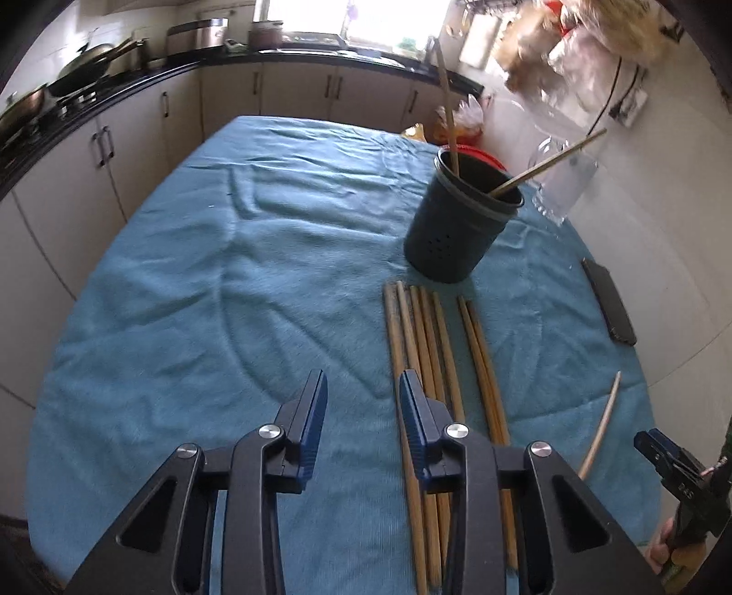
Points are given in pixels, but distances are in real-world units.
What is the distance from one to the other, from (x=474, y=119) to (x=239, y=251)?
1210 mm

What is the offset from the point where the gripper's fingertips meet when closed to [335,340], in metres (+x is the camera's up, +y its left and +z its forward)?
(0.009, 0.020, 0.070)

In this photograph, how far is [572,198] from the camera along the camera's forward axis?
1.312 ft

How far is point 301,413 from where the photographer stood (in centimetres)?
8.2

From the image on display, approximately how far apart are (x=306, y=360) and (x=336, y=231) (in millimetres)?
137

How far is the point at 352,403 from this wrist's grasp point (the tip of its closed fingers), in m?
0.06

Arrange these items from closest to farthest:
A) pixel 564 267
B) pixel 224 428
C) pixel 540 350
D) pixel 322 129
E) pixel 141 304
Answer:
pixel 224 428 < pixel 141 304 < pixel 540 350 < pixel 564 267 < pixel 322 129

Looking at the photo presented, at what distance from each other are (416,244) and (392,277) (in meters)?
0.04

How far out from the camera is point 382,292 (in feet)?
0.78

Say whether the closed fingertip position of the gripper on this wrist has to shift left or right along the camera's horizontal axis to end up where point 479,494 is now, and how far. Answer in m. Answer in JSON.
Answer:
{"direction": "right", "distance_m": 0.026}

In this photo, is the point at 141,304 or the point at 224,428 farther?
the point at 141,304

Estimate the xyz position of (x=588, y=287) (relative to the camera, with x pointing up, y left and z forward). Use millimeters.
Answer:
(27, -349, 336)

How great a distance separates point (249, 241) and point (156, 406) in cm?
16.1

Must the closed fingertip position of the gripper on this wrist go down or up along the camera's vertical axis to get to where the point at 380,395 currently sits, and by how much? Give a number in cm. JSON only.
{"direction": "down", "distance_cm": 2.6}

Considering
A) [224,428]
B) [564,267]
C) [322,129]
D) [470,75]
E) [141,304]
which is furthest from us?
[470,75]

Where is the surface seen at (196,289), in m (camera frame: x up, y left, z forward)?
(0.013, 0.135, 0.197)

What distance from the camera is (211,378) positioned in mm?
162

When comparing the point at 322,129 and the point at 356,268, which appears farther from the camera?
the point at 322,129

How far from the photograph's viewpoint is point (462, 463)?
0.06 meters

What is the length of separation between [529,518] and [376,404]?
0.458 ft

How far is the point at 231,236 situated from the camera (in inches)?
9.27

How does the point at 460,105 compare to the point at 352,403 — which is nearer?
the point at 352,403

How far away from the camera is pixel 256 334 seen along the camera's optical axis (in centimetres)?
18.8

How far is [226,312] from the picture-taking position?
19.2 cm

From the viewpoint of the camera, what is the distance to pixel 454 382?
0.20m

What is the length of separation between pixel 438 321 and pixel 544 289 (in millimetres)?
177

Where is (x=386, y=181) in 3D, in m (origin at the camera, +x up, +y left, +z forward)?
(0.166, -0.030, 0.352)
